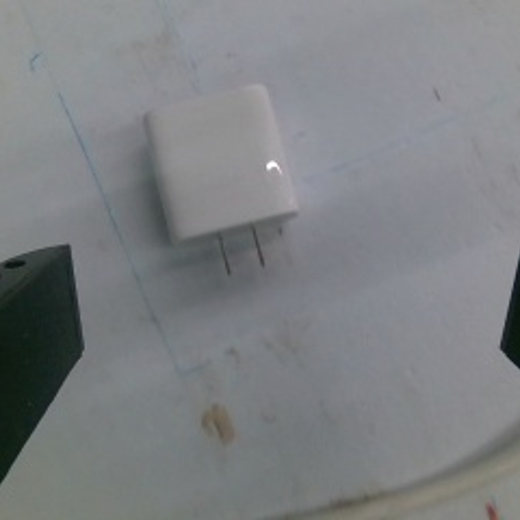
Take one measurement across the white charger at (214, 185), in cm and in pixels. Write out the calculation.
Real span ≈ 4.4 cm
Edge pixels: (161, 198), (286, 168)
Span in pixels = √((286 - 161)² + (198 - 168)²) = 129 px
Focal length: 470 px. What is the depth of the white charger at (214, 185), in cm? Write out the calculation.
Distance from the camera = focal length × real span / span in pixels = 470 × 4.4 / 129 = 16.0 cm
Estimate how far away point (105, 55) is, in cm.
19.4
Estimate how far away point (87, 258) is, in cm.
18.9
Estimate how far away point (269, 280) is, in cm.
18.9
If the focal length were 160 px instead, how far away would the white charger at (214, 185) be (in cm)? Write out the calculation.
Distance from the camera = focal length × real span / span in pixels = 160 × 4.4 / 129 = 5.5 cm
